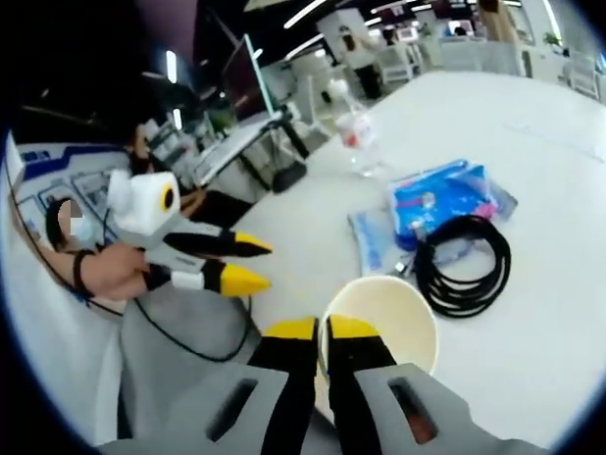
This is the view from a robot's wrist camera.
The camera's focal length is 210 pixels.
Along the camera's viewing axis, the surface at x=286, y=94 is 388.7cm out.
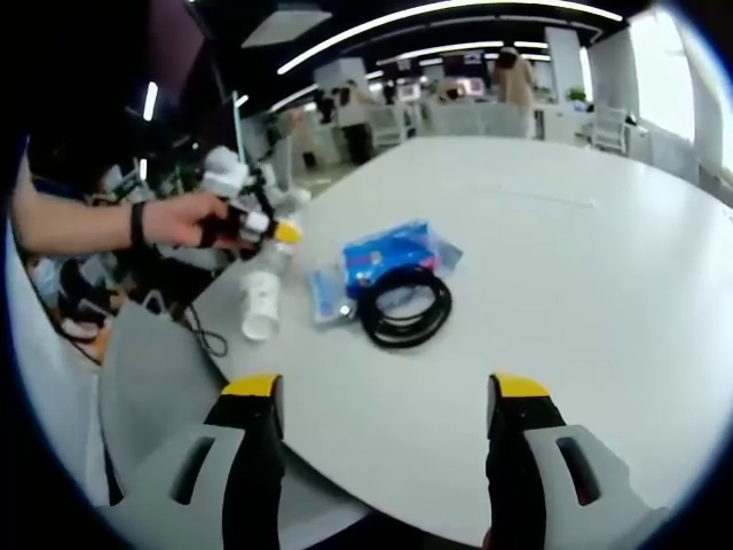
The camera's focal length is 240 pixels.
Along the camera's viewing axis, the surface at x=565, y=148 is 64.4cm out.
